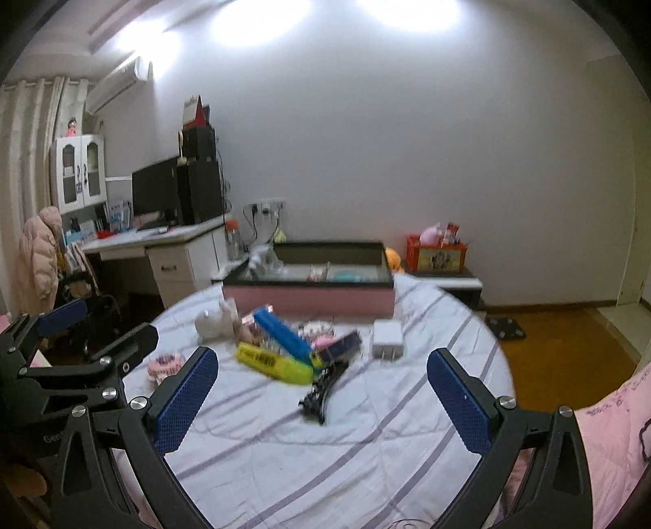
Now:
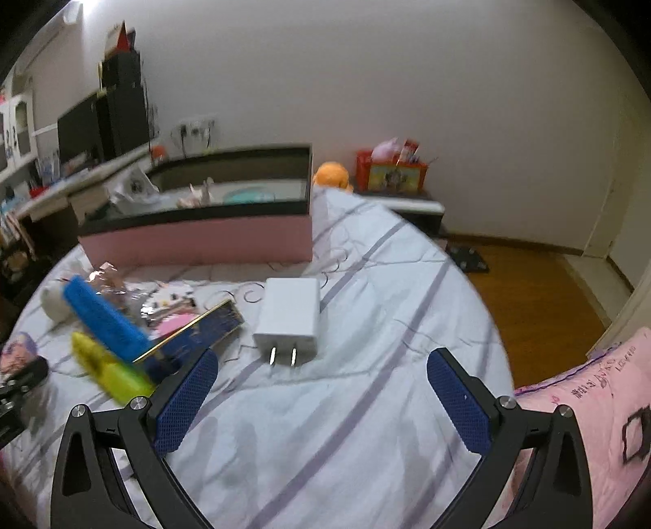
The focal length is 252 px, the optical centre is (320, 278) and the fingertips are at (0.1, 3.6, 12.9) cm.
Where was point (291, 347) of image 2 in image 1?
[391, 351]
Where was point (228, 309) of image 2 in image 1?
[356, 335]
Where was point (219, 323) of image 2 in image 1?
[352, 341]
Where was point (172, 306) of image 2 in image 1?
[322, 332]
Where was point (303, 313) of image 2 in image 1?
[396, 335]
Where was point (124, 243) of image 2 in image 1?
[268, 296]
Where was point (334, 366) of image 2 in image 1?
[412, 360]
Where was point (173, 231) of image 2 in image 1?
[305, 293]
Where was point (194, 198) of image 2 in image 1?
[316, 274]
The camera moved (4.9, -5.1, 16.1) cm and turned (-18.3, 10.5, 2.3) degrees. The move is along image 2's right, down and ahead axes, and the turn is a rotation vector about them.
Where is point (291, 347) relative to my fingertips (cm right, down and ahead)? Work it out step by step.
Match in image 1: (391, 351)
Lens distortion: small
Without the rotation = (391, 351) rotated by (18.3, -10.5, -2.3) degrees = (342, 266)
Shift in y = 266 − 347 = -81 px
Pixels from centre = 266 − 278 = -12 px
Depth = (focal length × move down − pixels from centre × move ahead) ÷ shift = (252 × (-5.1) − (-12) × 16.1) ÷ (-81) = (-1285.2 − (-193.2)) ÷ (-81) = -1092 ÷ (-81) = 13.5 cm
Right of the camera ≈ -1.6 cm
Down from the camera ≈ 3.9 cm
Offset = (right, down, depth) − fingertips = (-1.6, 3.9, 13.5) − (0.1, 3.6, 12.9) = (-1.7, 0.3, 0.6) cm
If I closed now, would that point be between the fingertips? maybe
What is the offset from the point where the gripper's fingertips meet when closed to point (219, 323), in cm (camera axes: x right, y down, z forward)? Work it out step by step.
Match in image 1: (352, 341)
Lens distortion: too large to triangulate
Depth ≈ 15.1 cm
Right of the camera ≈ -6.5 cm
Down from the camera ≈ 2.9 cm
Offset = (right, down, depth) − fingertips = (-6.5, 2.9, 15.1) − (0.1, 3.6, 12.9) = (-6.6, -0.7, 2.2) cm
If I closed now, would that point be between the fingertips? no
